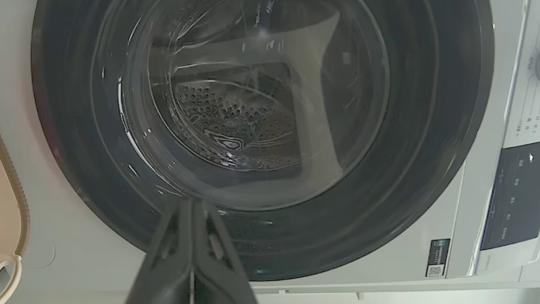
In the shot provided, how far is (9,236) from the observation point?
42.9 centimetres

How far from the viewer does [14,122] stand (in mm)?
417

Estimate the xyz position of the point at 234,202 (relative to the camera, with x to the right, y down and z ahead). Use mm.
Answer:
(-45, 64, 492)

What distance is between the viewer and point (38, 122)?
42.0 cm

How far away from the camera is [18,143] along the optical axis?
0.43 meters

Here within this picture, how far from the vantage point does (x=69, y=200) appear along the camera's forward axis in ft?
1.54

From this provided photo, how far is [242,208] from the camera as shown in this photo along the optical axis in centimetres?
48.7

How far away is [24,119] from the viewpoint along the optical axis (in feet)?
1.37

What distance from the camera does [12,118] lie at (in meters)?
0.41

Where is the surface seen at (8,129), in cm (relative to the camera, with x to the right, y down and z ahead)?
(-31.0, -2.8, 41.9)

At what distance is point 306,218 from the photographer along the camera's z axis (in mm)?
478
